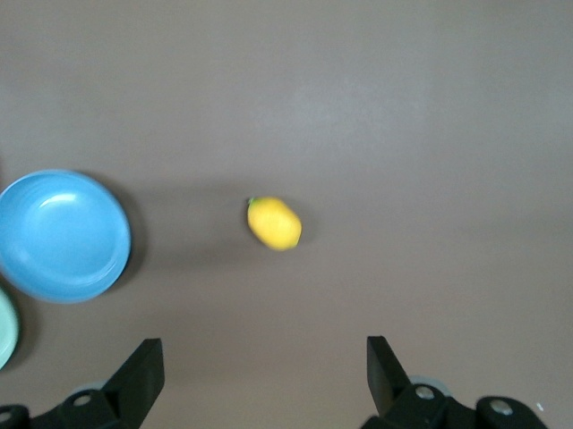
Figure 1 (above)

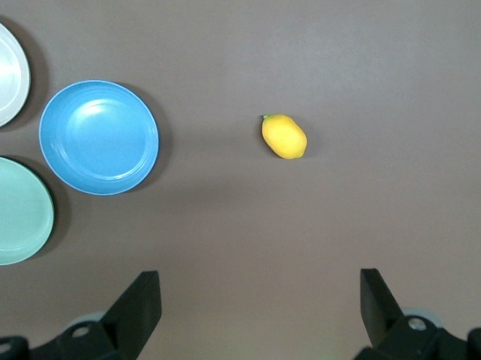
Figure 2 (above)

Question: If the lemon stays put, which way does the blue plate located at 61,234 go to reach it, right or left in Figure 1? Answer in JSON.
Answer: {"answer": "right"}

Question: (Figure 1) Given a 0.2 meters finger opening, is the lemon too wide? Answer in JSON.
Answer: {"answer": false}

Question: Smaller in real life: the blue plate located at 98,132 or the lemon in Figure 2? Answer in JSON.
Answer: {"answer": "lemon"}

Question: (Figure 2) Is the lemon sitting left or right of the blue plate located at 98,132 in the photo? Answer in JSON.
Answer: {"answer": "right"}

